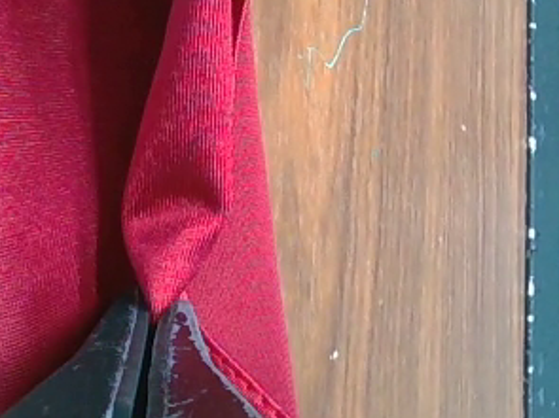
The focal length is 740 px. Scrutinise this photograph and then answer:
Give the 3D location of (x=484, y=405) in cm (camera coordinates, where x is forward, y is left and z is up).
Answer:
(30.4, -8.0, -7.8)

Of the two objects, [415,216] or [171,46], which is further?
[415,216]

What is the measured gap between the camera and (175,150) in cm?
12.4

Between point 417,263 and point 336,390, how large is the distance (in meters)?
0.06

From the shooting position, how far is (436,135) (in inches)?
10.94

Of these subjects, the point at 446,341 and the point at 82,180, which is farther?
the point at 446,341

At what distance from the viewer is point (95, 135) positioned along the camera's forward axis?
0.14 m

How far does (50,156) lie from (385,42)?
5.91 inches

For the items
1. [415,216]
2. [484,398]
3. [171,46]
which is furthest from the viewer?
[484,398]

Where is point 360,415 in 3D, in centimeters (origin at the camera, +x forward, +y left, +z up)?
(22.8, -2.4, -6.2)

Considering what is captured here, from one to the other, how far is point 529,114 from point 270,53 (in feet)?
0.66

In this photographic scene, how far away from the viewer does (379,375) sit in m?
0.24

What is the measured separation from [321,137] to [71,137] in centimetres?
9.8

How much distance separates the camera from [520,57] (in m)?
0.35

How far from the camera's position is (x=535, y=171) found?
0.36 meters

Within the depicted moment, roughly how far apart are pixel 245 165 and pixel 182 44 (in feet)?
0.16

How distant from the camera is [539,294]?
35.5 centimetres

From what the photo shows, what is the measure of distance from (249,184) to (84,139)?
0.142 ft

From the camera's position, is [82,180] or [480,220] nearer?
[82,180]

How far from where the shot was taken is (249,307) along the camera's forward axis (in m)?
0.16

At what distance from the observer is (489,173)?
1.040 feet

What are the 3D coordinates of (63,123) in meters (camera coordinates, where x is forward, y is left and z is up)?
(0.131, 0.039, 0.016)

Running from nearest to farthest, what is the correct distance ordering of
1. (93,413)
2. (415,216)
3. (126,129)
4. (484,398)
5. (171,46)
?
(93,413)
(171,46)
(126,129)
(415,216)
(484,398)
